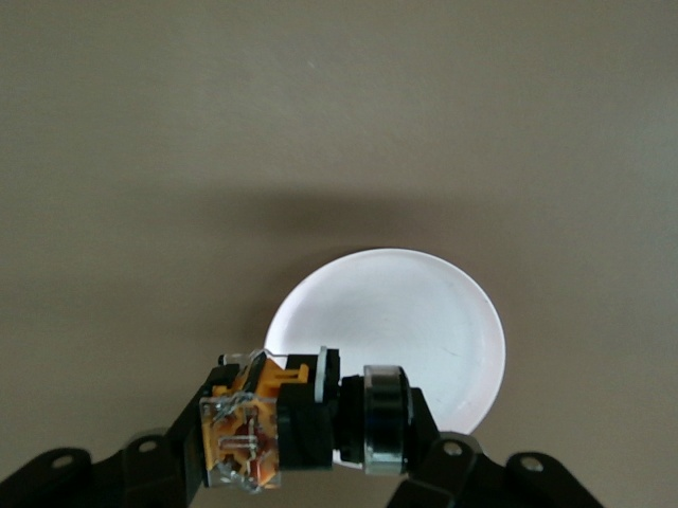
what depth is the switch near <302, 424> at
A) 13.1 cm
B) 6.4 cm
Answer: A
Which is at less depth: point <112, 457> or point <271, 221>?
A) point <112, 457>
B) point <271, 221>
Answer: A
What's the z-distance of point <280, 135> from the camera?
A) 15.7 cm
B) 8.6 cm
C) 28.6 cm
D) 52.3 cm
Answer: C
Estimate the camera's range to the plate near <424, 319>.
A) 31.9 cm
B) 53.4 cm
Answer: A
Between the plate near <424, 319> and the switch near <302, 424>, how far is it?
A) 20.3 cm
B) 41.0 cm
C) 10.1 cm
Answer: A
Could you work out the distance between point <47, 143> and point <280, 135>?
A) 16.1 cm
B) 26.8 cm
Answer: A
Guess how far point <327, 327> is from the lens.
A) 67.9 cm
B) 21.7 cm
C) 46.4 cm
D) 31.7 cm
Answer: D
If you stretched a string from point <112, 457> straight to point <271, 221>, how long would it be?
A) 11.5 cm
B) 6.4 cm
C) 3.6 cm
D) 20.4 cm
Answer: D
